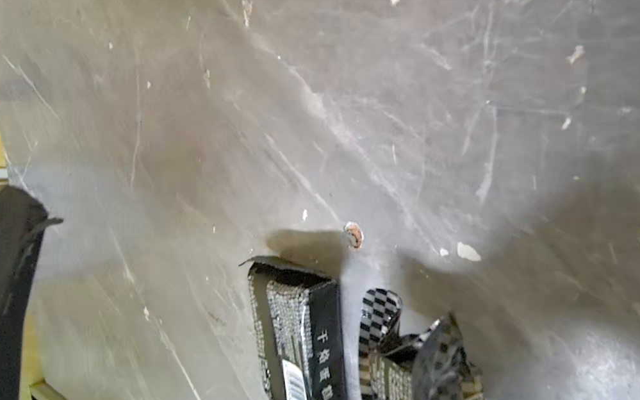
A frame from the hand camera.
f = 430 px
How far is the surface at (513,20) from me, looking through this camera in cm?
About 11.7 centimeters.
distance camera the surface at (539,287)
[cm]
About 12.0 centimeters.
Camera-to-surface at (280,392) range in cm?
About 19.7 centimeters.
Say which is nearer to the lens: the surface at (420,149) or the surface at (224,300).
The surface at (420,149).
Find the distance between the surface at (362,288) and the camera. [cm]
About 17.4 centimeters.
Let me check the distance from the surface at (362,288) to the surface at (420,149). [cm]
About 6.0 centimeters.
